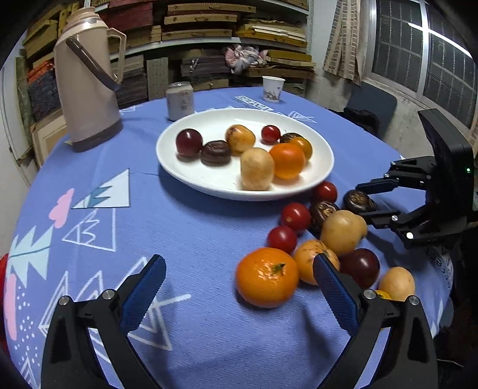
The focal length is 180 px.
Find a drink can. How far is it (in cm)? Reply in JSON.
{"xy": [179, 93], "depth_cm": 33.4}
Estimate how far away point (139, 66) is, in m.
0.874
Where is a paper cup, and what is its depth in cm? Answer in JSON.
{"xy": [272, 85], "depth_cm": 48.2}
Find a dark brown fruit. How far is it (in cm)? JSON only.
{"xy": [216, 151], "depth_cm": 22.8}
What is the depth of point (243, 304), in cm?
12.8
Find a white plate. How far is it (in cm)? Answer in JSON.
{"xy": [220, 181], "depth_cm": 21.7}
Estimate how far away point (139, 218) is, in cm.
18.2
